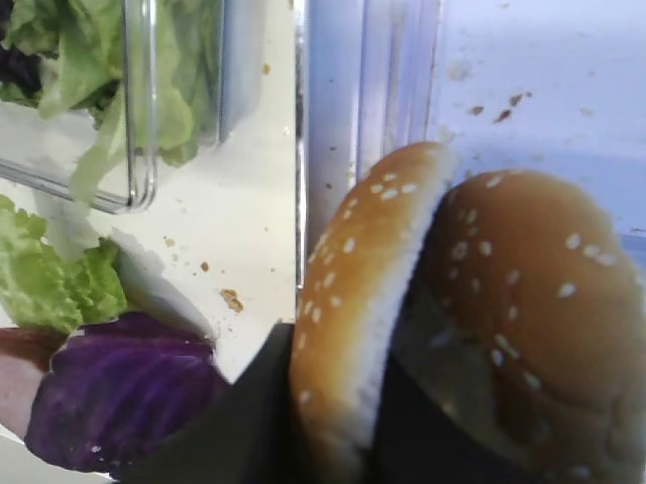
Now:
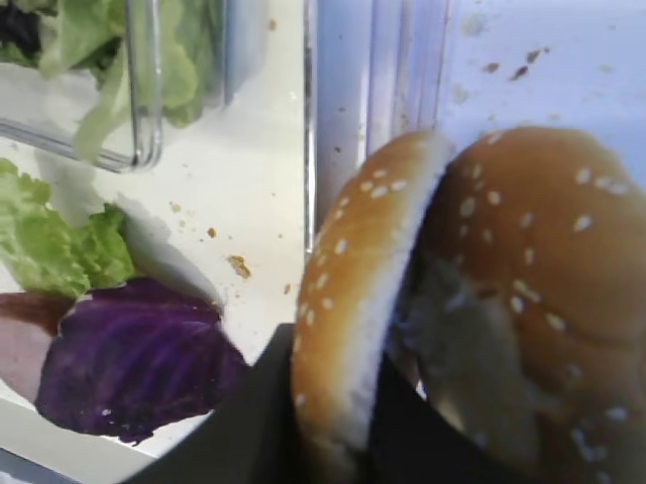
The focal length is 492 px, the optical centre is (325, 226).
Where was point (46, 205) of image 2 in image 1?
[42, 239]
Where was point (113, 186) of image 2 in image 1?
[108, 221]
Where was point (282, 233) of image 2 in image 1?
[274, 267]
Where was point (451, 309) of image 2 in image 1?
[436, 345]
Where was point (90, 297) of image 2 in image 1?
[82, 333]
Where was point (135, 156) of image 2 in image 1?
[130, 197]
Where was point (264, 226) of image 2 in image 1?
[258, 260]
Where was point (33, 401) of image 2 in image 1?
[23, 437]
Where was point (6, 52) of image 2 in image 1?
[7, 92]
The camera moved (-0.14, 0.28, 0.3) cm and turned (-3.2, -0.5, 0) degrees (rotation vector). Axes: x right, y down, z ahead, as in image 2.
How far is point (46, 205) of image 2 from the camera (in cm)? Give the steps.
In image 1: (42, 239)
Lens distortion: small
With the camera's turn undone = (42, 239) rotated by (3.2, 0.5, 0) degrees = (48, 212)
Disparity in y = 212 - 205 = 7 px, too small to triangulate
Depth by eye ≈ 20.1 cm
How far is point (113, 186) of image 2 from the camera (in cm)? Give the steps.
In image 1: (108, 221)
Lens distortion: small
With the camera's turn undone = (108, 221) rotated by (3.2, 0.5, 0) degrees = (113, 194)
Disparity in y = 194 - 186 = 8 px, too small to triangulate
Depth by eye ≈ 20.9 cm
